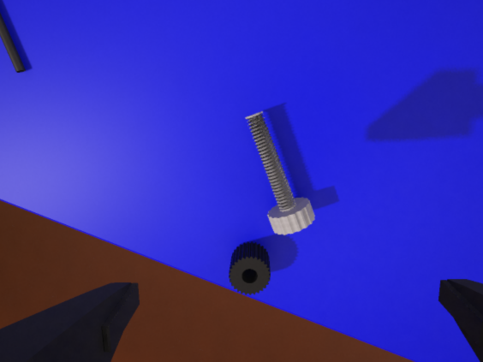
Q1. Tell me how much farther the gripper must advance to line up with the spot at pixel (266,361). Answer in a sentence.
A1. Looking down the gripper's axis, the fingertips are behind the spot at pixel (266,361) by 0.298 m.

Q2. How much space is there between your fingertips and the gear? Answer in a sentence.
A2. The distance separating the gear from the fingertips is 0.089 m.

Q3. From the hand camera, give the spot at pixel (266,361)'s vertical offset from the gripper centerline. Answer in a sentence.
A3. In the eye-in-hand camera, the up/down gap between the gripper's aim and the spot at pixel (266,361) is 0.300 m down.

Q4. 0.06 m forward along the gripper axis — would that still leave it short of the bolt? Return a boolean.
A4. true

